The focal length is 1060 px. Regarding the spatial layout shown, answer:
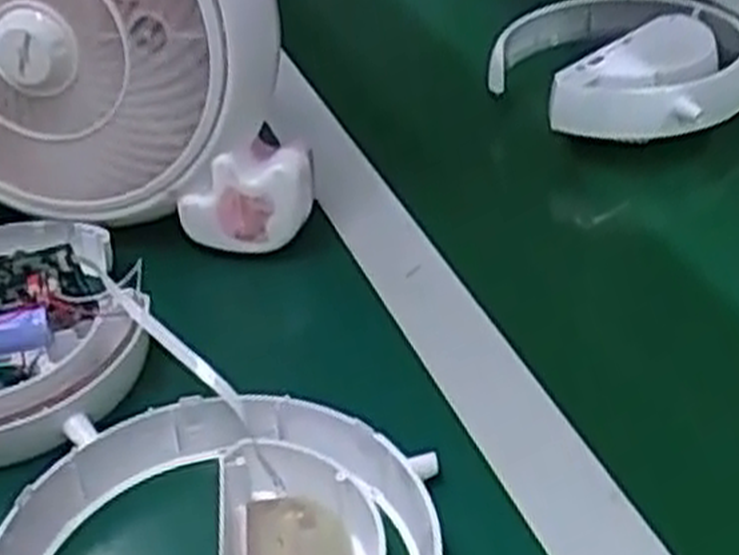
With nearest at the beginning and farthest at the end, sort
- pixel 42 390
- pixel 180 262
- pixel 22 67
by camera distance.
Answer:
pixel 42 390 < pixel 22 67 < pixel 180 262

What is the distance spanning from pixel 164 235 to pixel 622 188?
11.04 inches

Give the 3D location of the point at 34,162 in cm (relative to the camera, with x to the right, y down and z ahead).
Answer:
(-19.0, -6.5, 59.3)

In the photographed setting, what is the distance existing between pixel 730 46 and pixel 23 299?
42.9cm

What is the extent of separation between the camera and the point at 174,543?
42.7 centimetres

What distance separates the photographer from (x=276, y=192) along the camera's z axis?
21.31 inches

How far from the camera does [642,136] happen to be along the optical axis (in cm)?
61.4

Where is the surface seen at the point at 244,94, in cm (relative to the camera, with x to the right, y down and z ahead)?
(-6.1, -8.9, 51.4)

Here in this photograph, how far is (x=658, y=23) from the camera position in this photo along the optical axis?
26.72 inches

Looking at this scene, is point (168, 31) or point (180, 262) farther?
point (180, 262)

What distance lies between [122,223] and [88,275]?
3.58 inches

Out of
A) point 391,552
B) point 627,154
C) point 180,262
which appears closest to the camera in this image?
point 391,552

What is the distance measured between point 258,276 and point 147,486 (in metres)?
0.156

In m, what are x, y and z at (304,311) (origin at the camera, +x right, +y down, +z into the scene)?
(-0.034, 0.018, 0.550)

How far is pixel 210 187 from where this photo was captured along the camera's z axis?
1.809ft

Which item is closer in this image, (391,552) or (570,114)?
(391,552)

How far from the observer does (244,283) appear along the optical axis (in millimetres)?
578

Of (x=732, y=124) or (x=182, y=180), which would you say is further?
(x=732, y=124)

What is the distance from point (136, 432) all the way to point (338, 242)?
0.540ft

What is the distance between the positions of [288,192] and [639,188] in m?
0.235

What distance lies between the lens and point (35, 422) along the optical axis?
0.448m

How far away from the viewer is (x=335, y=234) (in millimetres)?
570

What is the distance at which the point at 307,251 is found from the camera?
56.4 centimetres
